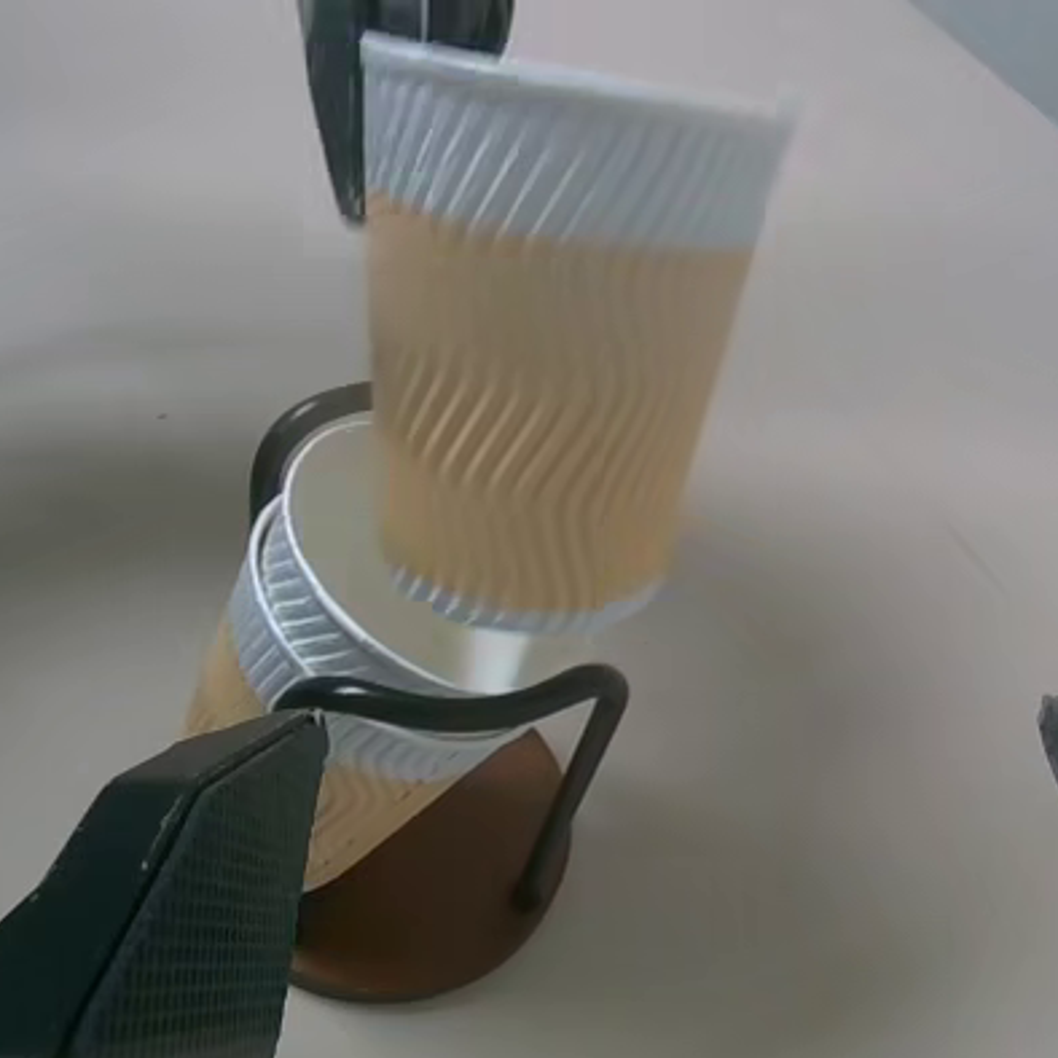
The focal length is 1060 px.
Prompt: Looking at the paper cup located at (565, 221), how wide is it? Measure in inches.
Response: That'd be about 2.1 inches.

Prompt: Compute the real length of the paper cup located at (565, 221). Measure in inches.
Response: 3.4 inches.

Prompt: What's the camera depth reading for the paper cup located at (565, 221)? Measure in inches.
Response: I'd estimate 5.6 inches.

